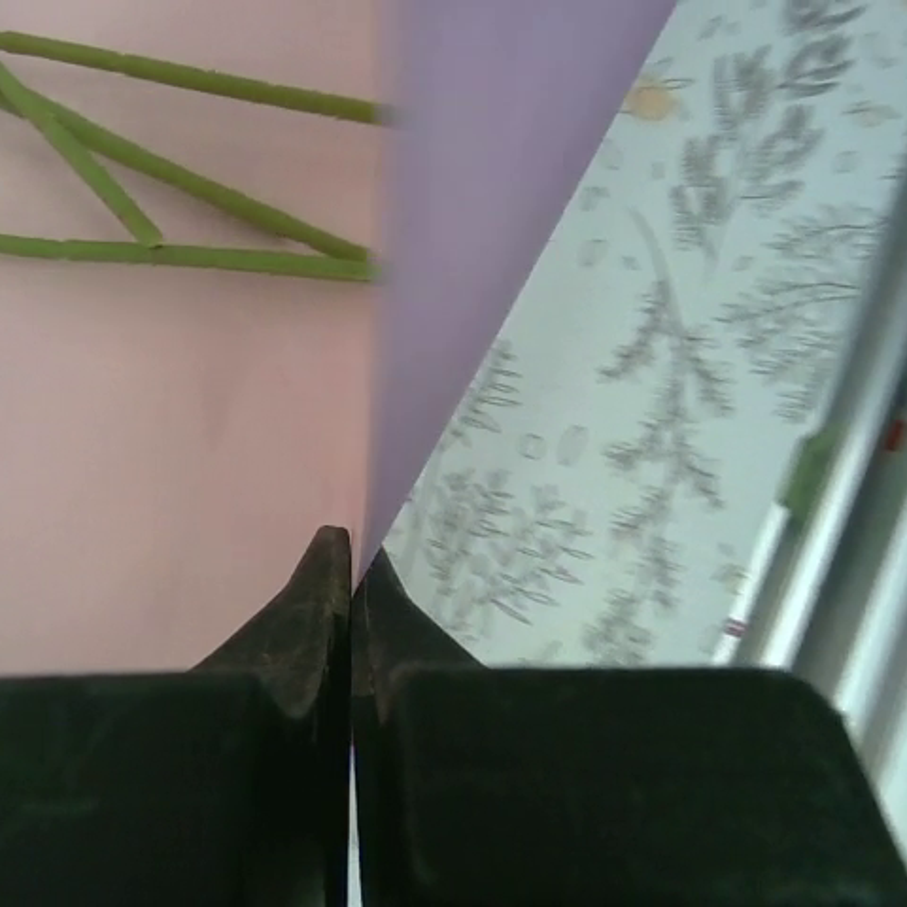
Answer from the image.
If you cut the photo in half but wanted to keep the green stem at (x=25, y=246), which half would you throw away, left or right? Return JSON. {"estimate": "right"}
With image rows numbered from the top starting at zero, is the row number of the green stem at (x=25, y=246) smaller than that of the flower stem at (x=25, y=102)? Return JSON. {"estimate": "no"}
